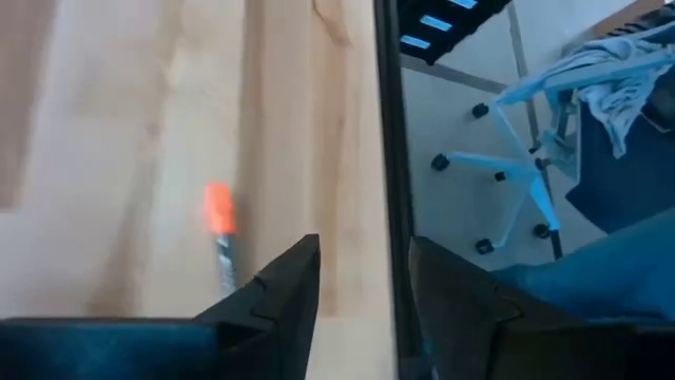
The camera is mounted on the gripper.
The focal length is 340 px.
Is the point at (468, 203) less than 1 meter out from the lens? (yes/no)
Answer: no
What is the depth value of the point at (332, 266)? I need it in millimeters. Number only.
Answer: 197
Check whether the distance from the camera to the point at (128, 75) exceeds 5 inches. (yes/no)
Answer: yes
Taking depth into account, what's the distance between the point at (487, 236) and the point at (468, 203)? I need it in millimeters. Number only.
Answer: 160
